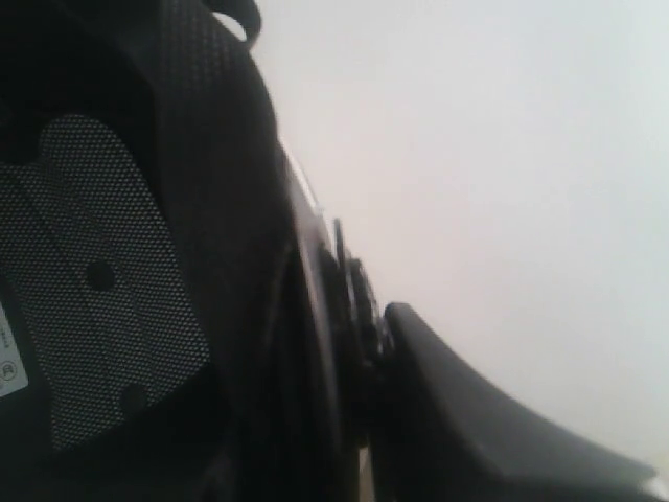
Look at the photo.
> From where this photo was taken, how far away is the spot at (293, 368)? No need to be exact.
Looks like 9 cm.
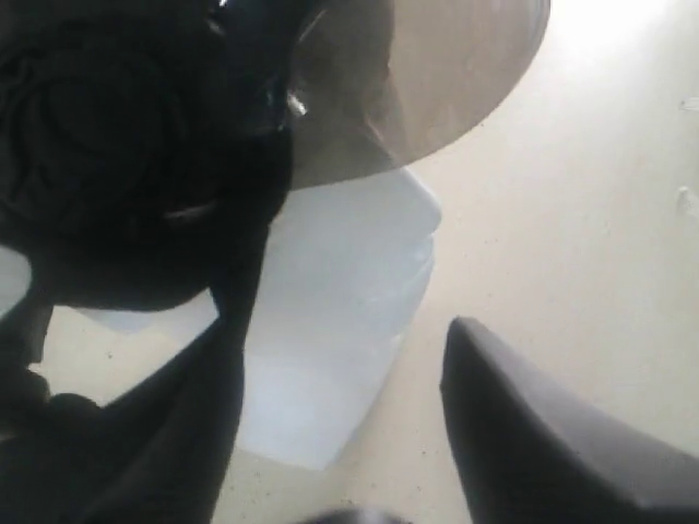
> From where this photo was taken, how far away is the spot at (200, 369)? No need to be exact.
Looks like 9 cm.
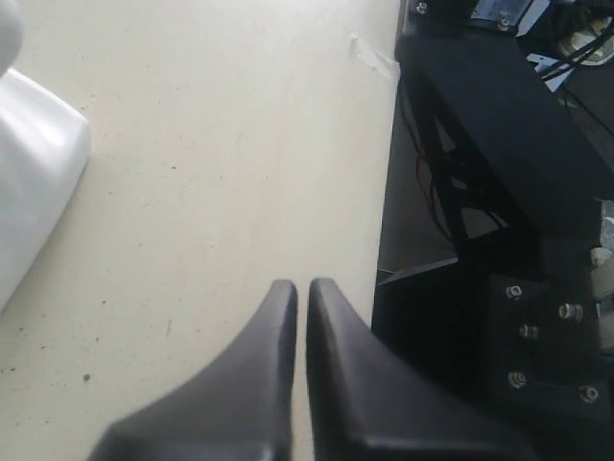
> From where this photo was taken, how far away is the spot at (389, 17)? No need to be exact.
Looks like 42 cm.
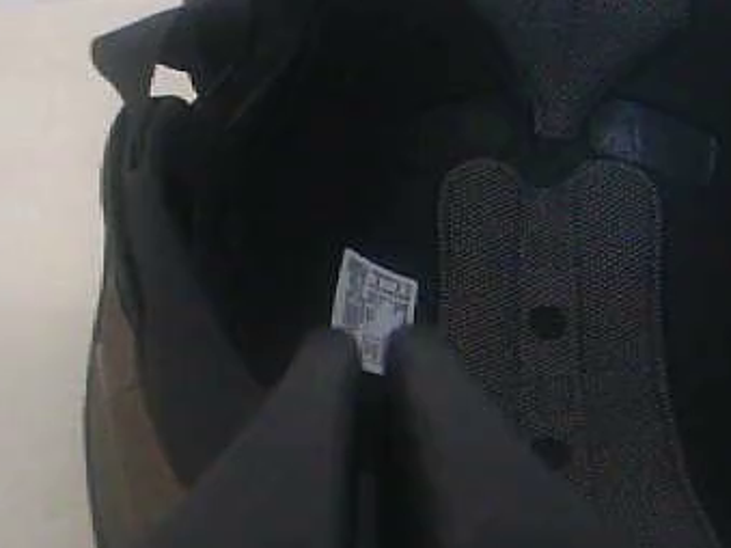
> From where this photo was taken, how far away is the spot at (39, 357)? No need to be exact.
Looks like 40 cm.
